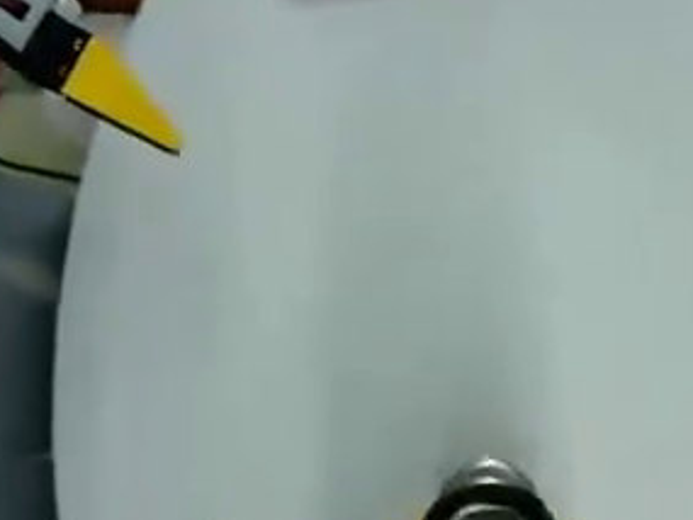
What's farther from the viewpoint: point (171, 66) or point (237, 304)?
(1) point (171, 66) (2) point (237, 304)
(1) point (171, 66)
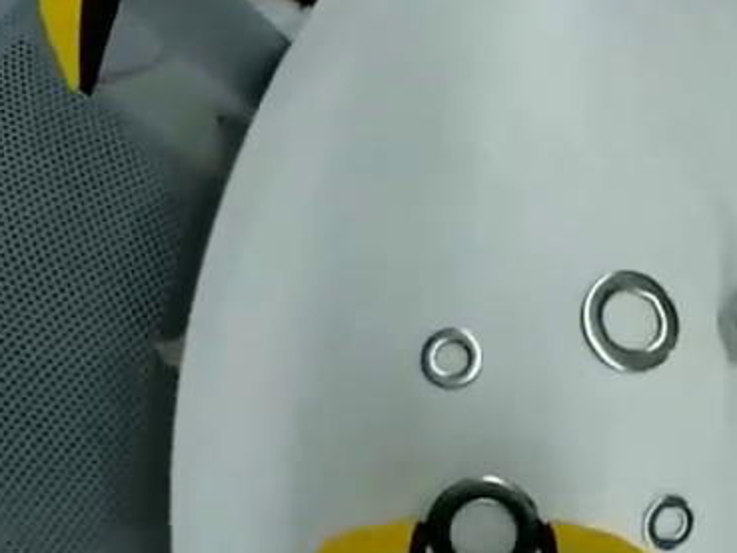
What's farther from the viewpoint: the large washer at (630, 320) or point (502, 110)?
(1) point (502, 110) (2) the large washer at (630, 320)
(1) point (502, 110)
